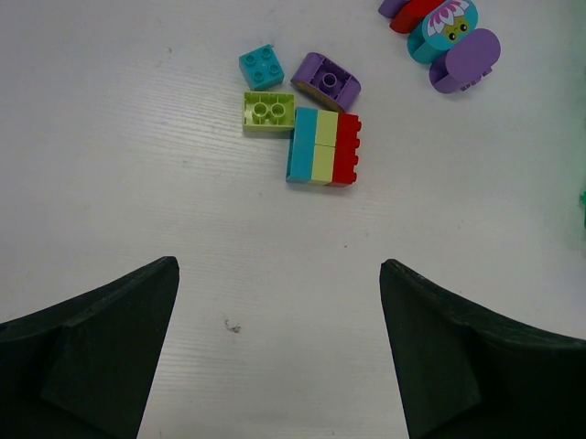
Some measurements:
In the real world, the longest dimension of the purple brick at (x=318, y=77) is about 60mm.
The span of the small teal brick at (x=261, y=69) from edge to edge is 33mm.
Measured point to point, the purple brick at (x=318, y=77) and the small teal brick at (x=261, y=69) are 53mm apart.
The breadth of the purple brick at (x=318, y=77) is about 35mm.
